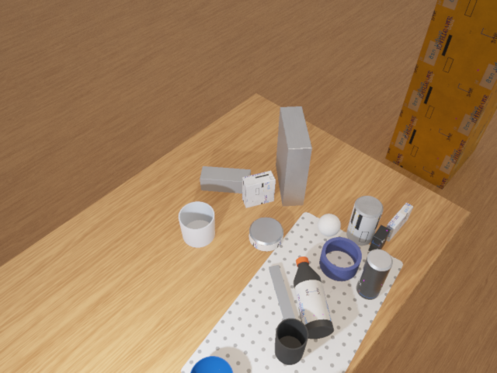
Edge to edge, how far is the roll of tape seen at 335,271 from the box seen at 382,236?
About 41 mm.

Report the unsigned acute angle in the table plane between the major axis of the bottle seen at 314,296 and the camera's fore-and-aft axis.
About 8 degrees.

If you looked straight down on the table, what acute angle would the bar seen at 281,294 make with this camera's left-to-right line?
About 77 degrees.

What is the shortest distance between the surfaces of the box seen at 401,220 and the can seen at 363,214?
About 24 mm.

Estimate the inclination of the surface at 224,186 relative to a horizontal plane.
About 90 degrees.

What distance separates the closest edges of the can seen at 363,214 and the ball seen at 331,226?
About 19 mm.

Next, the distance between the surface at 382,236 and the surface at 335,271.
About 144 mm.

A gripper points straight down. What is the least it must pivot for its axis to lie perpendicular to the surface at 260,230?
About 0 degrees.

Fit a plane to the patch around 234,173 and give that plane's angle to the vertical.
About 90 degrees.

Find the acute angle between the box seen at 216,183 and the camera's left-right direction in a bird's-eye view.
About 5 degrees.

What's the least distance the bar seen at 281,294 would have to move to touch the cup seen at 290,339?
About 17 mm.

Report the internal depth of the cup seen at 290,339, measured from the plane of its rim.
About 78 mm.

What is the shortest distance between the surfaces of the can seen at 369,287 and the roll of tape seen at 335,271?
About 17 mm.

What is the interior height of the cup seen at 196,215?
About 69 mm.

